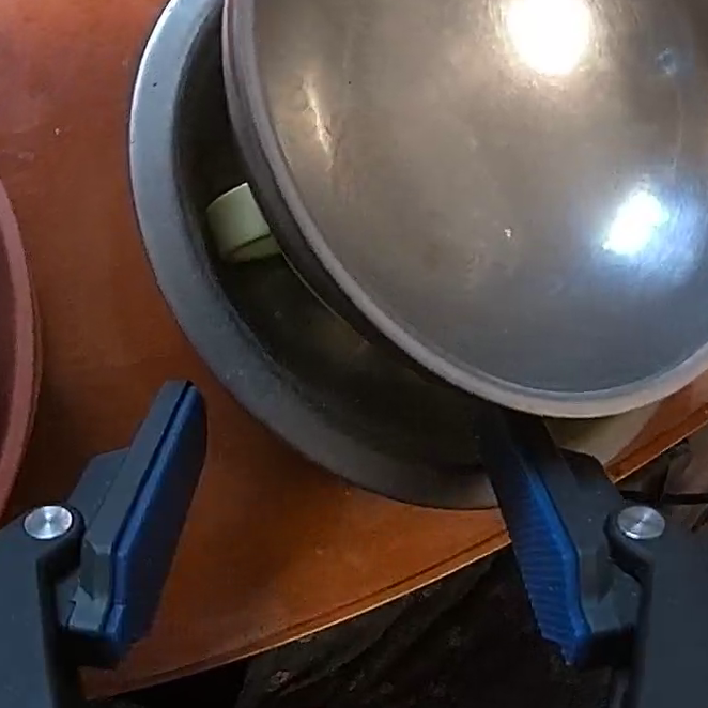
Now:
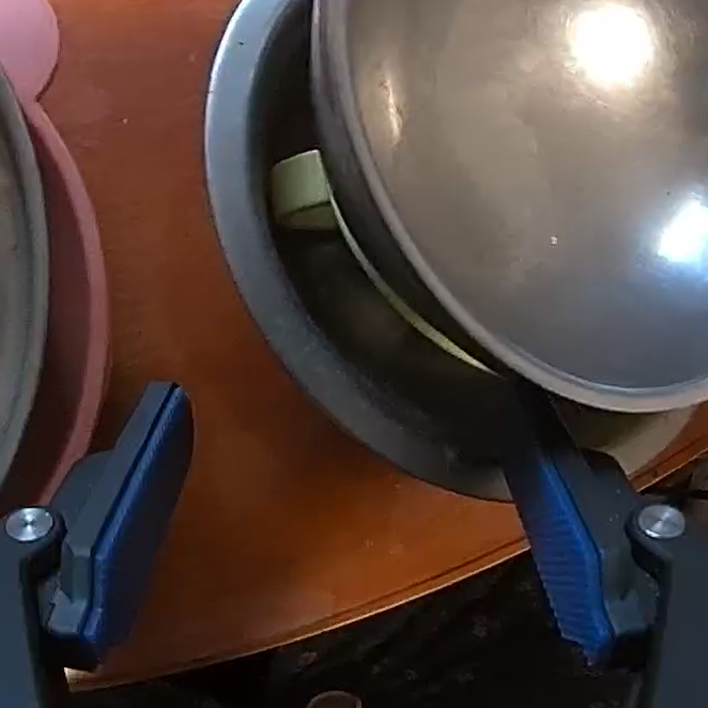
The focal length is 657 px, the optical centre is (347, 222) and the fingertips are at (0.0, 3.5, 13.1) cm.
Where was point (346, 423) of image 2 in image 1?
[284, 434]
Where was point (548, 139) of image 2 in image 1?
[485, 135]
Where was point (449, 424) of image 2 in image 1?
[399, 431]
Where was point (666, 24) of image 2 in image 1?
[605, 10]
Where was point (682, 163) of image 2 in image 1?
[628, 152]
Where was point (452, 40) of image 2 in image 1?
[377, 34]
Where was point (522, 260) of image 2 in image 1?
[461, 262]
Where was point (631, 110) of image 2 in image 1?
[572, 101]
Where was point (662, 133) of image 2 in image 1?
[606, 122]
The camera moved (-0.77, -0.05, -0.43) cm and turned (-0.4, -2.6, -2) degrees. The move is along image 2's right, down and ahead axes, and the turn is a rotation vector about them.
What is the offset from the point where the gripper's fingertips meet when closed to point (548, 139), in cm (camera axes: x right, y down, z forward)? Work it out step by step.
Same point in image 1: (485, 135)
Lens distortion: too large to triangulate
Depth by eye ≈ 12.3 cm
Right of the camera = (x − centre x) × depth / focal length = (548 − 347) × 12.3 / 657 = 3.8 cm
Down from the camera = (y − centre y) × depth / focal length = (139 − 222) × 12.3 / 657 = -1.6 cm
From the fingertips = (right, down, depth) − fingertips = (3.8, -1.6, 12.3) − (0.0, 3.5, 13.1) = (3.8, -5.1, -0.8) cm
Between the fingers? no
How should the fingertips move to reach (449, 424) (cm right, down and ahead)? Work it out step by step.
Same point in image 1: (399, 431)
Lens distortion: too large to triangulate
Depth by eye ≈ 11.8 cm
Right of the camera ≈ 1.9 cm
Down from the camera ≈ 3.8 cm
From the fingertips = (right, down, depth) − fingertips = (1.9, 3.8, 11.8) − (0.0, 3.5, 13.1) = (1.9, 0.3, -1.3) cm
Between the fingers? yes
